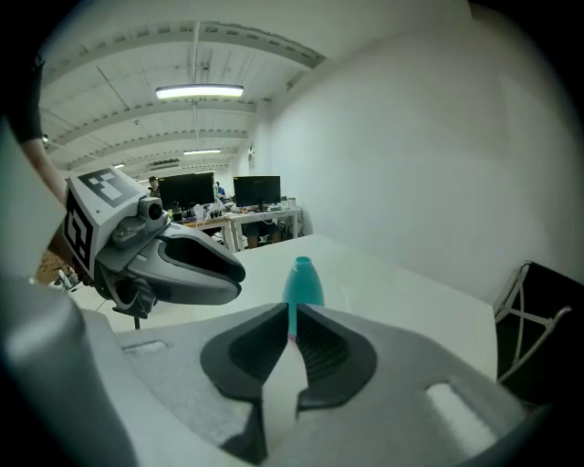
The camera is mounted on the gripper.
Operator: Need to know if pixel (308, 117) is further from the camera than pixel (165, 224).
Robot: Yes.
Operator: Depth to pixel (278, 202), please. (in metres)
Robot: 1.78 m.
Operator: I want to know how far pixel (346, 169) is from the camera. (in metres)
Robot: 1.19 m.
